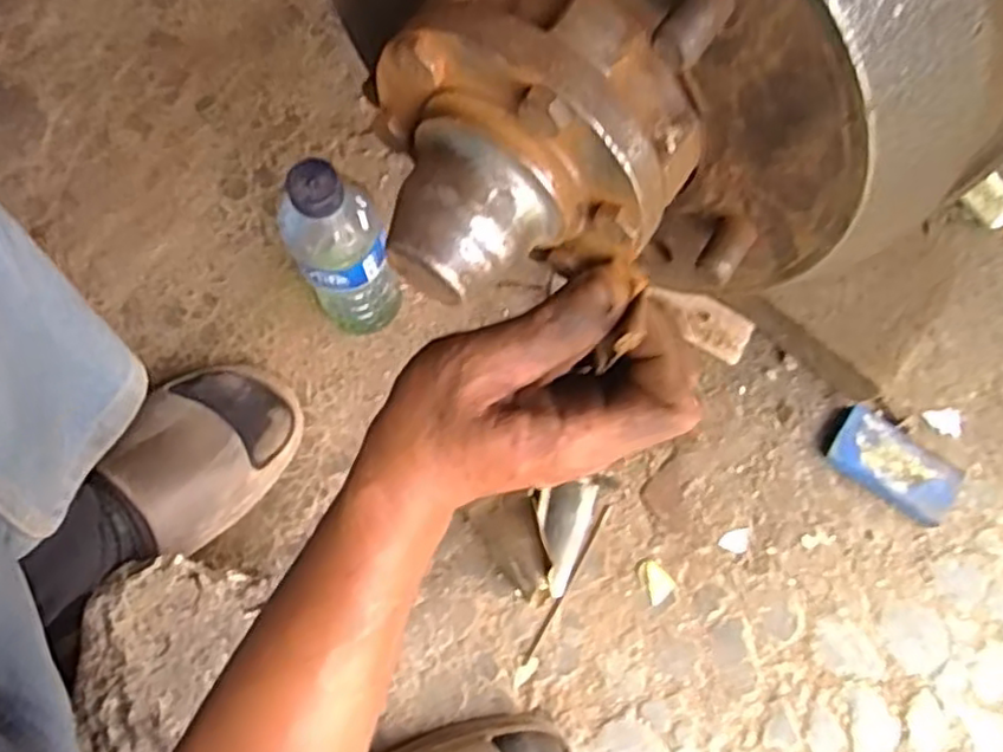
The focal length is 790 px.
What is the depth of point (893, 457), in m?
0.687
